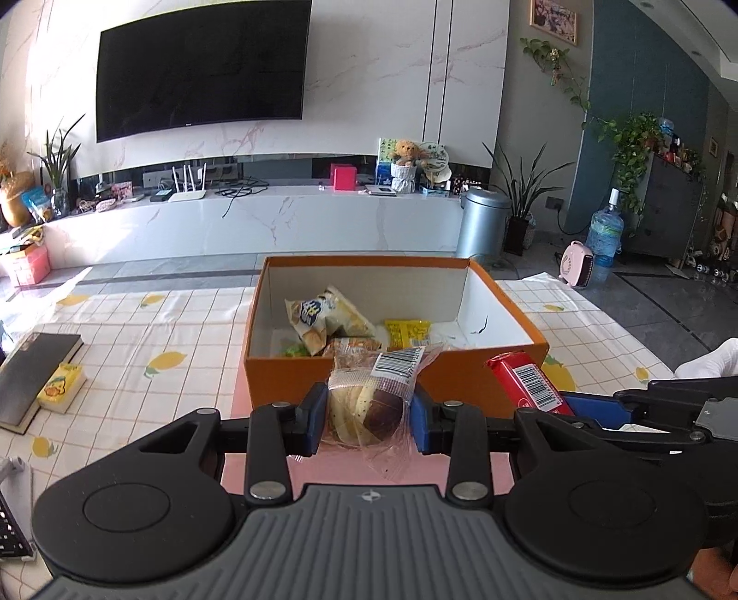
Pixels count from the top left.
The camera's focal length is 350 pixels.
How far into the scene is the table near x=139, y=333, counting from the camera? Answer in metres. Around 0.44 m
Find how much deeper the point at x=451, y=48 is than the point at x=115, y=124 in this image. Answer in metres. Around 0.26 m
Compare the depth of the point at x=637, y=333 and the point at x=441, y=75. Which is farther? The point at x=441, y=75
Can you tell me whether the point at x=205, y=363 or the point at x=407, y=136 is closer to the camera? The point at x=205, y=363
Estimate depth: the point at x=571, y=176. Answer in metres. Around 2.11 m
